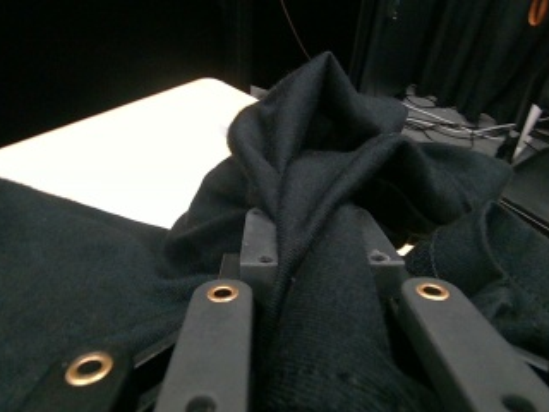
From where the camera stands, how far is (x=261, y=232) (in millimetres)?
83

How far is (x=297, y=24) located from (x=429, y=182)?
156.7 cm

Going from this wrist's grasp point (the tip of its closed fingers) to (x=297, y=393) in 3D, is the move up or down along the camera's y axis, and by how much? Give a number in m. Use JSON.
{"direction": "down", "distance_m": 0.020}

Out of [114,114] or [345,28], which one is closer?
[114,114]

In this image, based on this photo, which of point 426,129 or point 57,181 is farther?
point 426,129

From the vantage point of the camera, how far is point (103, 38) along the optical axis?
3.243 feet

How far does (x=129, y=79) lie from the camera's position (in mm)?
1113

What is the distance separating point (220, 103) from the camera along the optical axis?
1.816 ft

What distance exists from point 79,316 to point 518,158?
3.602ft

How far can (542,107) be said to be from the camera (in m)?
0.749

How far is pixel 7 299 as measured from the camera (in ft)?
0.317

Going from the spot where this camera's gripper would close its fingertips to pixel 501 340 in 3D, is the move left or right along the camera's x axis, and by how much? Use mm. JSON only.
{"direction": "right", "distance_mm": 26}

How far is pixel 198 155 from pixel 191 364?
42.1 centimetres

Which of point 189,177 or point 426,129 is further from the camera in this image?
point 426,129

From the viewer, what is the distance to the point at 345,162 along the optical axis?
92mm

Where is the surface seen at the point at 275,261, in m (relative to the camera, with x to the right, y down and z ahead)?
(0.000, 0.011, 0.075)

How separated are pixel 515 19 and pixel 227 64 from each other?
125.3 centimetres

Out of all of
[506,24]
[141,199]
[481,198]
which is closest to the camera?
[481,198]

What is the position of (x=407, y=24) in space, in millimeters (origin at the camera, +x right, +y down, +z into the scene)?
(575, -783, 1606)

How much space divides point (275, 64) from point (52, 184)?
1.398 m

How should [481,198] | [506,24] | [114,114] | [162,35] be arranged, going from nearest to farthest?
[481,198], [114,114], [162,35], [506,24]

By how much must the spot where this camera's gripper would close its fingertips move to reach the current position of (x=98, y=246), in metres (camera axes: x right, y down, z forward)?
(-0.063, 0.006, 0.002)

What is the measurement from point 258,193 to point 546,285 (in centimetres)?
7.1

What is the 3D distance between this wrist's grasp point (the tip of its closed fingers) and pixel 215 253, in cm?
2.8

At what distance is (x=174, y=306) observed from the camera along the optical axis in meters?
0.103

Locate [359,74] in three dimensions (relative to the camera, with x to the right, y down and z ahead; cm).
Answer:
(34.5, -53.5, 151.7)

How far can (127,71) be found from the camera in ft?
3.592
